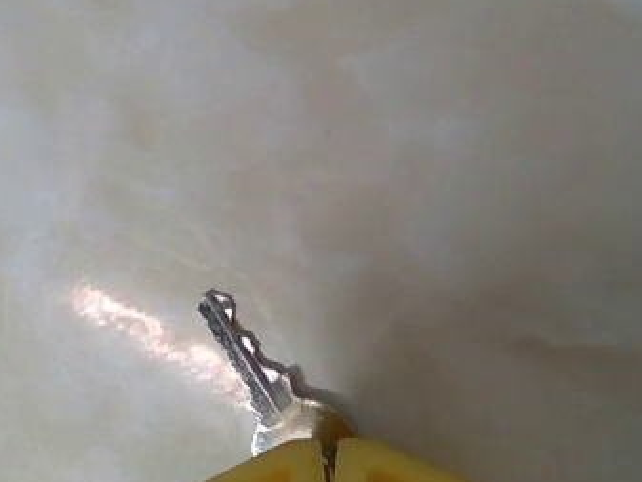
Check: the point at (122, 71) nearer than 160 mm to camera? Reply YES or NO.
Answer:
YES
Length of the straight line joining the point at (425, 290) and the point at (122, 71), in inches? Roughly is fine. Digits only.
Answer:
2
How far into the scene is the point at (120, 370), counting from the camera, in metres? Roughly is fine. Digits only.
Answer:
0.11
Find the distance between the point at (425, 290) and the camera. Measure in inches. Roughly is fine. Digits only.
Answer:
4
